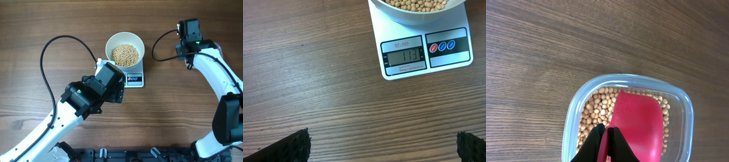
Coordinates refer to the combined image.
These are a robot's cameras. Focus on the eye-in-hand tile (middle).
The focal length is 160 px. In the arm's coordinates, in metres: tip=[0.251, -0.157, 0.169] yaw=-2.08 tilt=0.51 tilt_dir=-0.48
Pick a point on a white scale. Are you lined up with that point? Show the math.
White scale: at (427, 48)
Spot straight below the gripper: (389, 109)
Error right in the image ≈ 0.060 m
Error up in the image ≈ 0.099 m
Image right, in the arm's axes = (cos(yaw), sin(yaw)) = (cos(-2.08), sin(-2.08)) = (-0.487, -0.873)
Image up, in the arm's axes = (-sin(yaw), cos(yaw)) = (0.873, -0.487)
Move = error right × image right + error up × image up = 0.060 × (-0.487, -0.873) + 0.099 × (0.873, -0.487) = (0.057, -0.101) m
New position = tip + move = (0.251, -0.157) + (0.057, -0.101) = (0.308, -0.258) m
Length of the move = √(0.057² + (-0.101)²) = 0.116 m
Lined up (within 0.02 m)? 0.116 ≥ 0.02, so no
